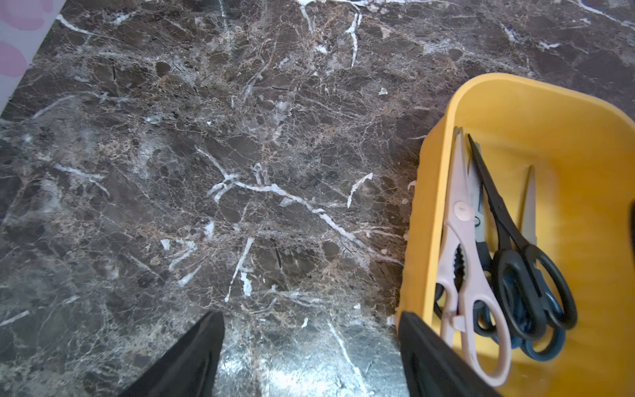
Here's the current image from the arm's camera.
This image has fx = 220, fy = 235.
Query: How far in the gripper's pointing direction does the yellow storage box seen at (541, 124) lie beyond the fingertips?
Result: The yellow storage box seen at (541, 124): 14.8 centimetres.
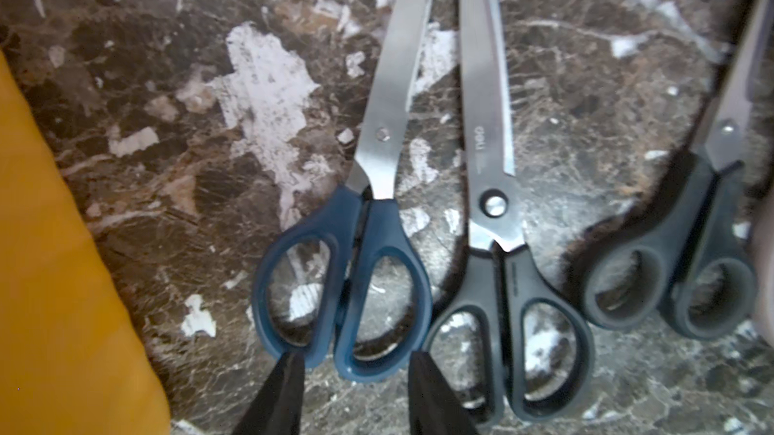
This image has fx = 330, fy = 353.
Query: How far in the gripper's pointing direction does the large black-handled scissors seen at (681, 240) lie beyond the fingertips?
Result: The large black-handled scissors seen at (681, 240): 3.3 centimetres.
